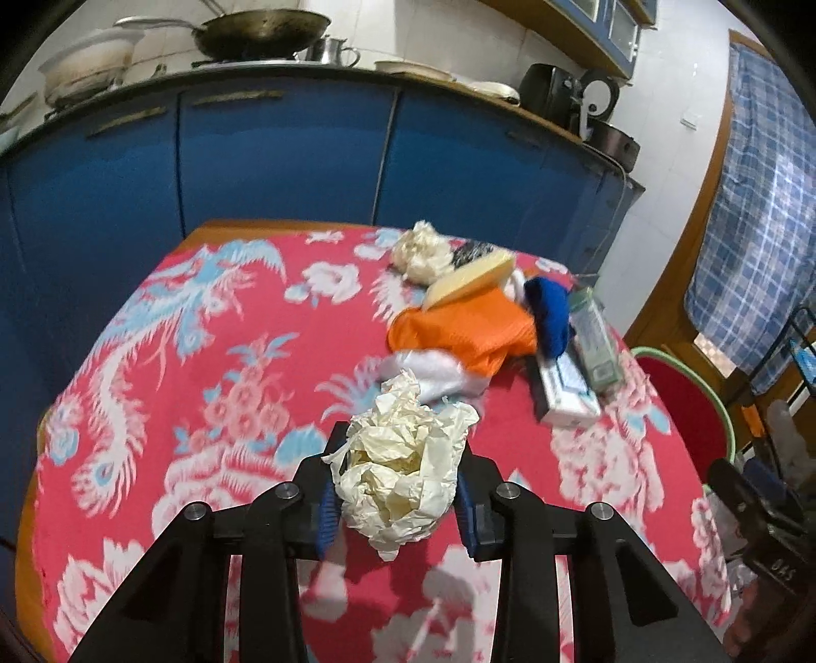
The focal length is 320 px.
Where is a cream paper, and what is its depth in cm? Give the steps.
Location: (421, 254)
Endpoints: (404, 274), (442, 236)
Span in pixels = sqrt((442 - 404)^2 + (274 - 236)^2) = 54 px
Actual span ≈ 5.4 cm
Distance from the camera = focal length * actual span / span in pixels = 320 * 5.4 / 54 = 32.0 cm
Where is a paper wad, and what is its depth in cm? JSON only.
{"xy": [403, 450], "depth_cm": 9.2}
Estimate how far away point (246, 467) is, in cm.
15.3
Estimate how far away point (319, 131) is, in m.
0.436
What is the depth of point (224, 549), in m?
0.060
